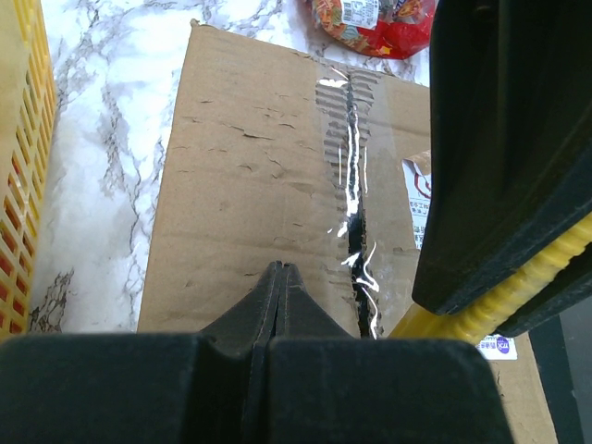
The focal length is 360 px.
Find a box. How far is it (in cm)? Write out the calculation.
Position in the image: (255, 193)
Endpoints: (163, 176), (410, 218)
Span in pixels = sqrt((410 - 163)^2 + (218 - 176)^2) = 251 px
Actual span: about 12.2 cm
Distance from the camera = focal length * actual span / span in pixels = 360 * 12.2 / 251 = 17.5 cm
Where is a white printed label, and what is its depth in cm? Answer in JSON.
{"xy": [366, 14], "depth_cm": 48.4}
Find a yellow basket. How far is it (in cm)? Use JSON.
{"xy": [28, 88], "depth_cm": 24.0}
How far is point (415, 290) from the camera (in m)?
0.098
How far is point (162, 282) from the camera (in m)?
0.137
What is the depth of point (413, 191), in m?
0.197
